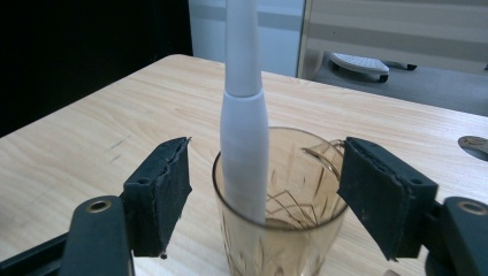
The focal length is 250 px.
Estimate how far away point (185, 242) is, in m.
0.212
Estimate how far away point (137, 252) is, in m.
0.073
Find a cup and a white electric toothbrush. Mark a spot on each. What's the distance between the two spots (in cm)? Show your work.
Cup: at (280, 247), depth ~ 12.1 cm
White electric toothbrush: at (244, 130), depth ~ 11.0 cm
Difference in the image plane ~ 5.9 cm
Depth difference = 12.1 - 11.0 = 1.1 cm
Distance = sqrt(difference in the image plane**2 + depth difference**2) = sqrt(5.9**2 + 1.1**2) = 6.0 cm
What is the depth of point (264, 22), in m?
1.337
